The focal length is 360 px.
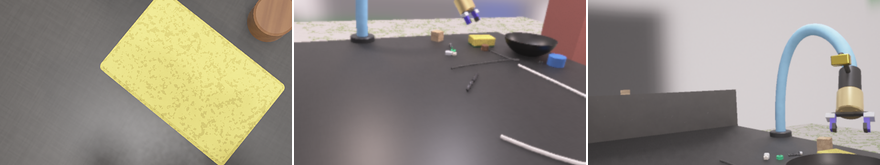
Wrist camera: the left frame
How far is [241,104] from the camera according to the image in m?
0.20

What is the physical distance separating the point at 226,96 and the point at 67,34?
0.381 ft

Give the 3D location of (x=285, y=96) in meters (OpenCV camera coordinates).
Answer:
(0.092, 0.009, 0.233)

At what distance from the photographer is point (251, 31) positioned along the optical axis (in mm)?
234

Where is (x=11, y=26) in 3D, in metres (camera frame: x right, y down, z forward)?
(-0.091, -0.038, 0.249)

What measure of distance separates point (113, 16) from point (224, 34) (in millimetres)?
75

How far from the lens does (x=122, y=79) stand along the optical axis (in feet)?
0.67

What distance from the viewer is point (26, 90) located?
244 mm

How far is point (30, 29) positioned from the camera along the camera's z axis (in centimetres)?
24.8

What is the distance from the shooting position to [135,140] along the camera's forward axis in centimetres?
23.6

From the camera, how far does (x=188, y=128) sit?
0.20 metres

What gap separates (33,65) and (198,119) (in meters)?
0.12

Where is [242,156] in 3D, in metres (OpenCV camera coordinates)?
(0.063, 0.048, 0.231)

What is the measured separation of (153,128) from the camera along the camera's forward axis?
23.6cm

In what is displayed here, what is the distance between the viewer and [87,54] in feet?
0.80
